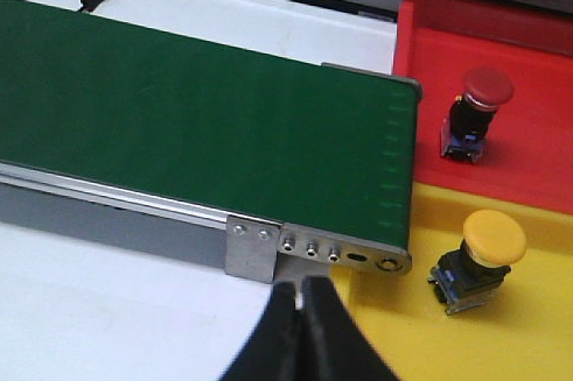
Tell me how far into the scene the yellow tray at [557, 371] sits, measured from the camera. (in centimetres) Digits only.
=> 37.1
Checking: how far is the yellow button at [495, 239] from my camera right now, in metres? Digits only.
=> 0.340
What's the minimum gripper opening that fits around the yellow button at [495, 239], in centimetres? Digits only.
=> 3.6
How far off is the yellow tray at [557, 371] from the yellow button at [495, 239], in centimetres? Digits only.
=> 10.5
